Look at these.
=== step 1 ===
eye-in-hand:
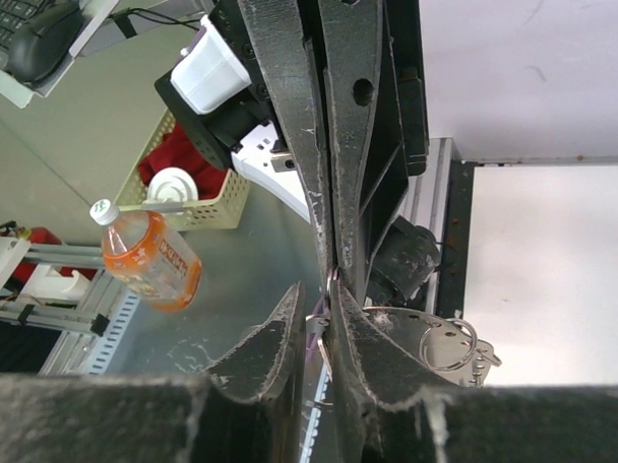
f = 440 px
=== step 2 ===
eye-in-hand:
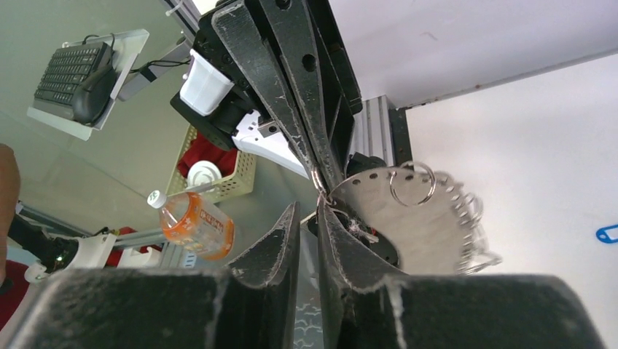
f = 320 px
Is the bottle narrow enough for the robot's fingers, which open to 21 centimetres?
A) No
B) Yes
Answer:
B
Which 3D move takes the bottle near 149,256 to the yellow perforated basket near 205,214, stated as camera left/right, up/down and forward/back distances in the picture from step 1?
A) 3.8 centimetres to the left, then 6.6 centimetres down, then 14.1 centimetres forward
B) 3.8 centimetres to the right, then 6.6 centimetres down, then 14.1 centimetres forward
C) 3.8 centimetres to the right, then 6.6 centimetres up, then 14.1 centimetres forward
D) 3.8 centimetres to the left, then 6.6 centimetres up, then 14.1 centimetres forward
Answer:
C
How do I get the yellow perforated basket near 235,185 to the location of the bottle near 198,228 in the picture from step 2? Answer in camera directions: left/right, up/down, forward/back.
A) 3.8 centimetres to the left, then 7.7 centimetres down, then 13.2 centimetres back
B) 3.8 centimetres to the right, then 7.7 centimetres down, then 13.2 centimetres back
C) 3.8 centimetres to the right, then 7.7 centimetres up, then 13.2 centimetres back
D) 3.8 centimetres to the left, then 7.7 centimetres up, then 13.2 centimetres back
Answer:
A
